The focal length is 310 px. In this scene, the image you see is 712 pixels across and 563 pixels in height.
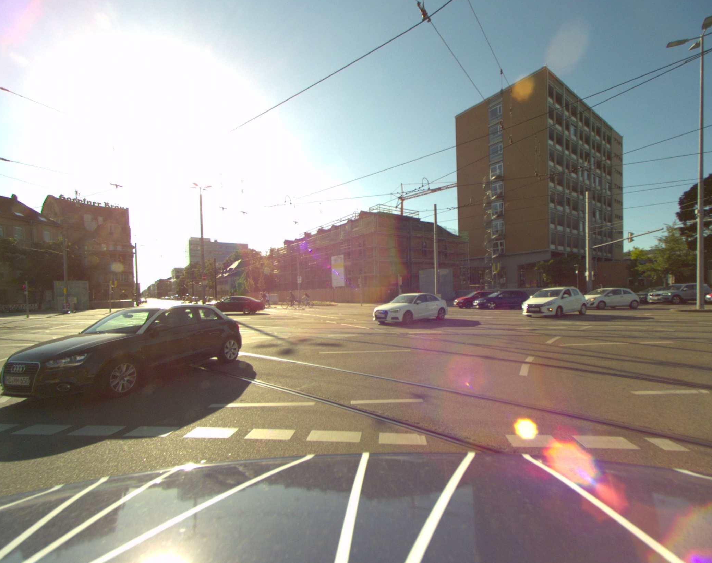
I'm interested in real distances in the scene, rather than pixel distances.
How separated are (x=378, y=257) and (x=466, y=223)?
94.1ft

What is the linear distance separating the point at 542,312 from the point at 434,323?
5.37m

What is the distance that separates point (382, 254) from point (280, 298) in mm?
24712

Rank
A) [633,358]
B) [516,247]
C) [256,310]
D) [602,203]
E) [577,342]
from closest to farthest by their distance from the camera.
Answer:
[633,358] < [577,342] < [256,310] < [516,247] < [602,203]

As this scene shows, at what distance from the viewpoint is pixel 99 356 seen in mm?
4760

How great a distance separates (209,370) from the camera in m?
7.09

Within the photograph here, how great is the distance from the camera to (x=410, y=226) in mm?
47655

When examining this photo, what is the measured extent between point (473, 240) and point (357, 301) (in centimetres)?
3353

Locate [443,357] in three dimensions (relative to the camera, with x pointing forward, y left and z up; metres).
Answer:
(7.70, -2.22, -1.91)

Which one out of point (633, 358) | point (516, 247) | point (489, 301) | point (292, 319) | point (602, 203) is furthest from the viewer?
point (602, 203)

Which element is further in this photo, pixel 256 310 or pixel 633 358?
pixel 256 310

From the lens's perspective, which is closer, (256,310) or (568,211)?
(256,310)

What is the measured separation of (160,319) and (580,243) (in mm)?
72455

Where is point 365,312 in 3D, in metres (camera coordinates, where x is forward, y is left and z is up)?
(23.28, -0.75, -2.35)

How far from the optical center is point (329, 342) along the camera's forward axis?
34.3 feet

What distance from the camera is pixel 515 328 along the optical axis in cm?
1259

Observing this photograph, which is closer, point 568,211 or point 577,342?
point 577,342

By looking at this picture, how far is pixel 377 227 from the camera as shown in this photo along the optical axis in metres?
45.4

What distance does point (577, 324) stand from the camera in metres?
13.1

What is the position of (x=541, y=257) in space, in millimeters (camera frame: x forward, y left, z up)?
(53043, -32073, 4030)

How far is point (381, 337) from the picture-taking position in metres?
11.3

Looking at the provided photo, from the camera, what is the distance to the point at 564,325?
13.0m

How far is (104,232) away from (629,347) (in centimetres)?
9518
